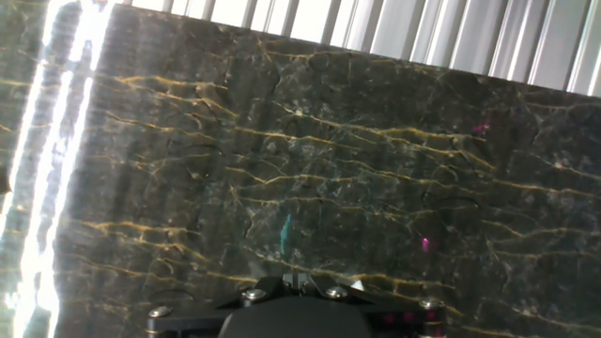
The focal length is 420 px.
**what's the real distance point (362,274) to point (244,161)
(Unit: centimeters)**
16 cm

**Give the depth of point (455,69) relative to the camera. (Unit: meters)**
0.42 m

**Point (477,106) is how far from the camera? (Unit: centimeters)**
42 cm

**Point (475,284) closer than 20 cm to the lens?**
no

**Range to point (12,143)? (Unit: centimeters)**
43 cm

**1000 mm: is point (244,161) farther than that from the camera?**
no

